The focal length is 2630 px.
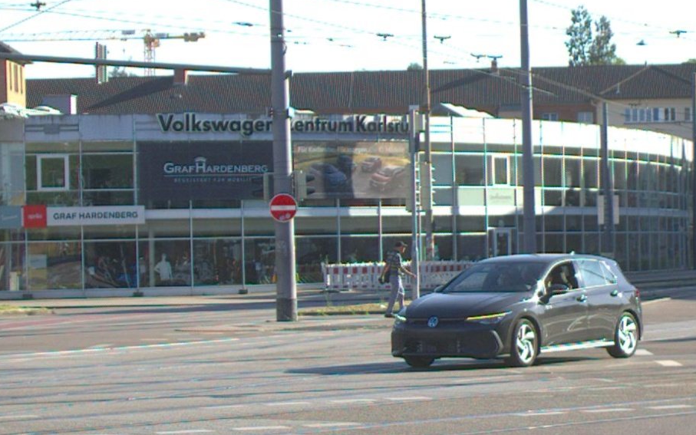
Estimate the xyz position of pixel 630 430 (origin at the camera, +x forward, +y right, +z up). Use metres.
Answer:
(21.84, 2.35, -1.77)

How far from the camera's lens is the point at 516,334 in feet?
109

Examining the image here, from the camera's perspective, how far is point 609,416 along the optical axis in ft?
77.6

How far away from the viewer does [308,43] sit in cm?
5632

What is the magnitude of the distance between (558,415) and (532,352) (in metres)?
9.60

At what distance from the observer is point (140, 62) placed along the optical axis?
188 feet

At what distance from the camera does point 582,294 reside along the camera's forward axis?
1344 inches

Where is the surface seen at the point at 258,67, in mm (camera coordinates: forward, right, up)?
(56587, -1911, 3198)

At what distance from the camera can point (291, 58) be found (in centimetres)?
5625

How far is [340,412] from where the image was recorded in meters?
25.1

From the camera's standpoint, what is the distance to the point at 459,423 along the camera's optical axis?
22989 millimetres

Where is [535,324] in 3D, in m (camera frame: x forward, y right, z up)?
(33.72, 2.41, -1.37)

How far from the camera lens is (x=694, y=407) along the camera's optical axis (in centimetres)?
2462
